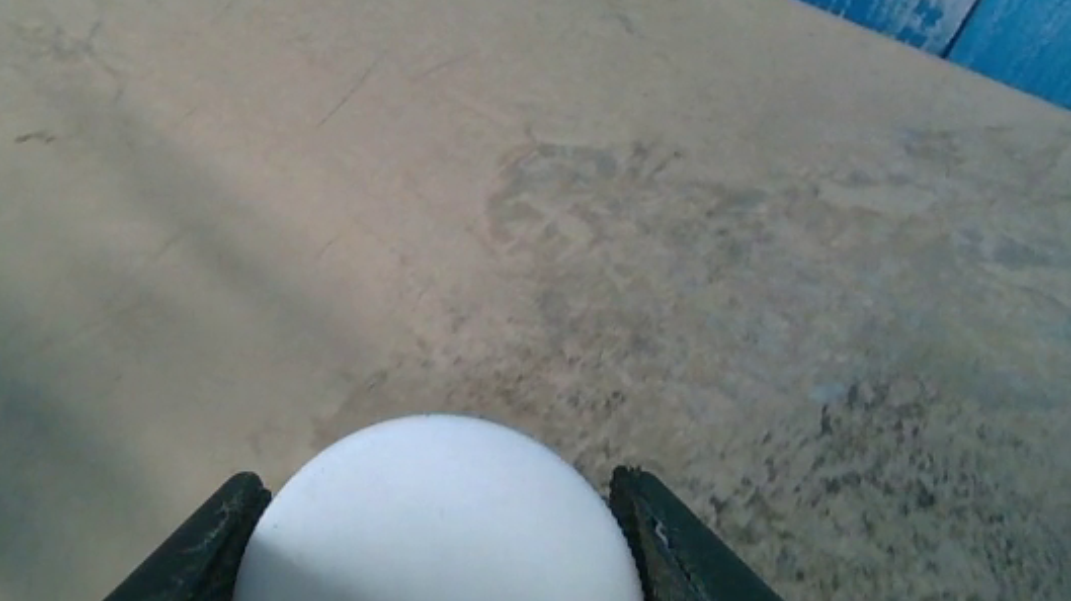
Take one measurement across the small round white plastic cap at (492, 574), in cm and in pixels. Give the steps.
Real span ≈ 3.9 cm
Endpoints: (239, 574), (636, 574)
Span in pixels = 636 − 239 = 397 px
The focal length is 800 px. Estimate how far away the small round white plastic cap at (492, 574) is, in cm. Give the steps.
Depth = focal length × real span / span in pixels = 800 × 3.9 / 397 = 7.9 cm
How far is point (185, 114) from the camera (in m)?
0.425
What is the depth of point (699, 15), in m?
0.442
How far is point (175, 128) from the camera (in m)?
0.420
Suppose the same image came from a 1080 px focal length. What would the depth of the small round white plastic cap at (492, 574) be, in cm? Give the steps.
Depth = focal length × real span / span in pixels = 1080 × 3.9 / 397 = 10.6 cm
